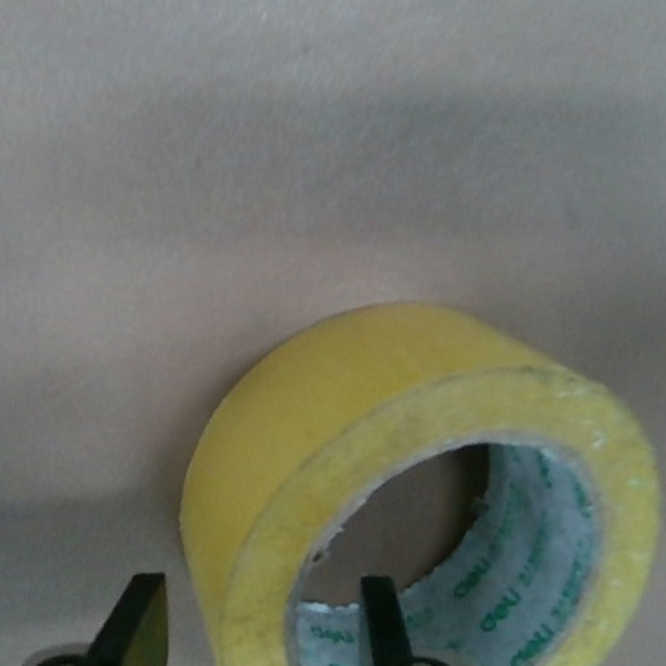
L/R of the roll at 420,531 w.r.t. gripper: right
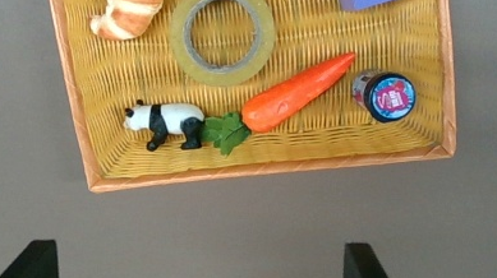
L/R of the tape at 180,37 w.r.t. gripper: left
